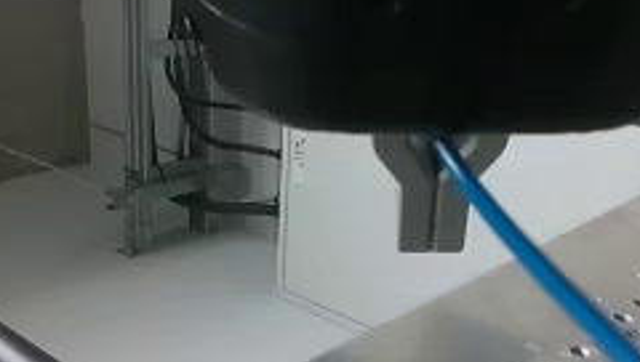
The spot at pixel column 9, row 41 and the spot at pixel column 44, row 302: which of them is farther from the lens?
spot at pixel column 9, row 41
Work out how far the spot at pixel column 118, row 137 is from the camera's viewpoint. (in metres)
2.53
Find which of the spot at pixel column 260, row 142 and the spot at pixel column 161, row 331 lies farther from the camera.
spot at pixel column 260, row 142
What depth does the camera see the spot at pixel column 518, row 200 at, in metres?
1.36
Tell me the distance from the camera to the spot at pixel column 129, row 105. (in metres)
1.92
